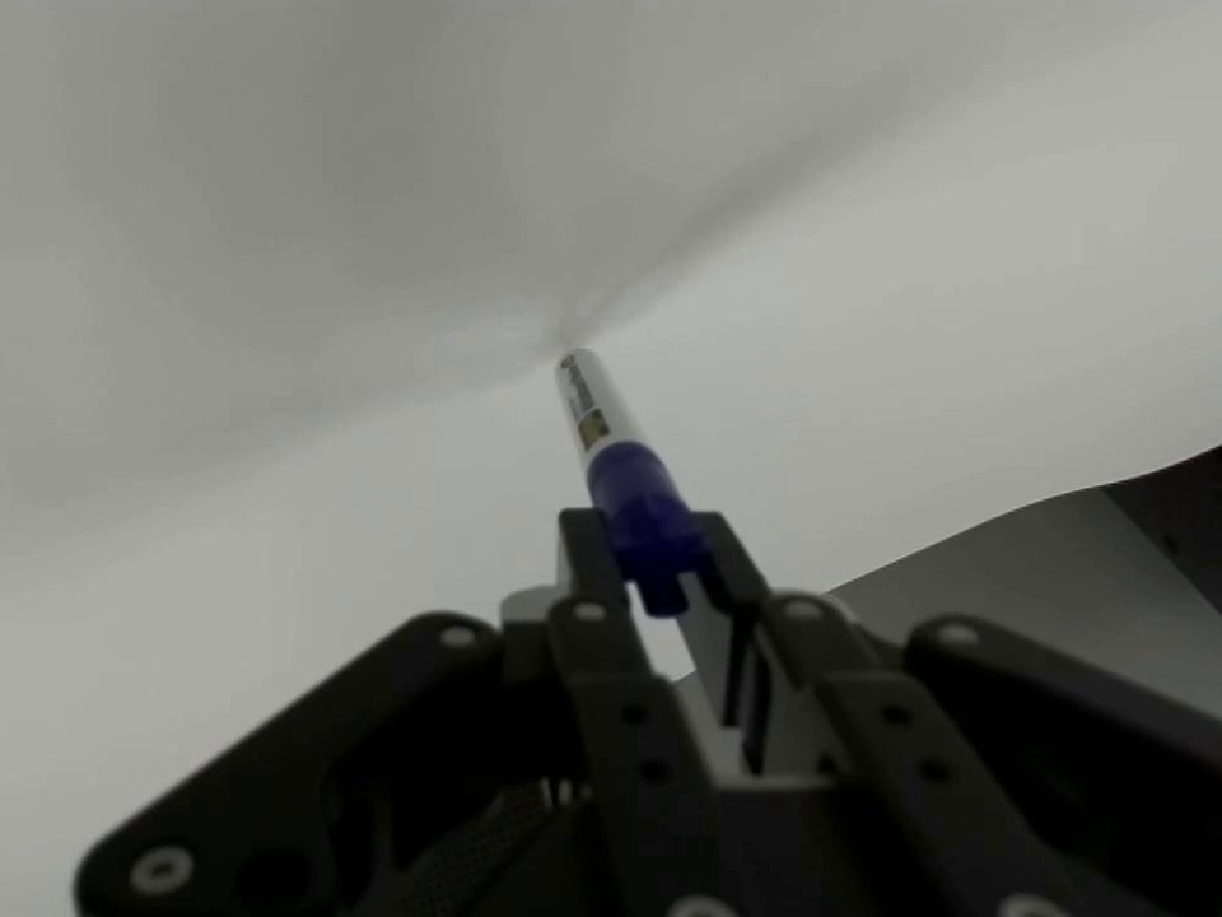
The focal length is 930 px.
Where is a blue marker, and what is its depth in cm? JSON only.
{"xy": [658, 543], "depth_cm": 15.5}
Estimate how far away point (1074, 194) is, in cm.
29.0
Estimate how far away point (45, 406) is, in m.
0.27
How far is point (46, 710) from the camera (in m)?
0.40
